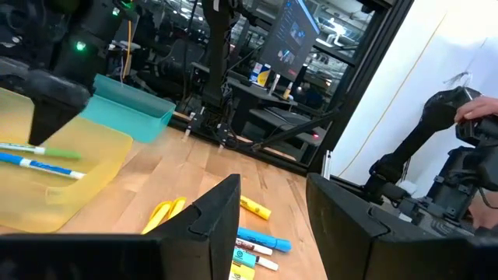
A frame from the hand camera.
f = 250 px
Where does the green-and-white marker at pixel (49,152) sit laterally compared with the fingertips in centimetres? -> 32.1 cm to the left
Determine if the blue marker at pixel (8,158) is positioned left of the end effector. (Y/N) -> Y
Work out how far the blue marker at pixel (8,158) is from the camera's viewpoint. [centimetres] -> 33.7 cm
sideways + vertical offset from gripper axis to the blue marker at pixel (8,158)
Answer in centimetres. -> 33.9 cm to the left and 8.0 cm down
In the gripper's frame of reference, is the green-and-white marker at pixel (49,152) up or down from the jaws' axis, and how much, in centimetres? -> 8.9 cm down
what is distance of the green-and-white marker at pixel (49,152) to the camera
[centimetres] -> 38.3 cm
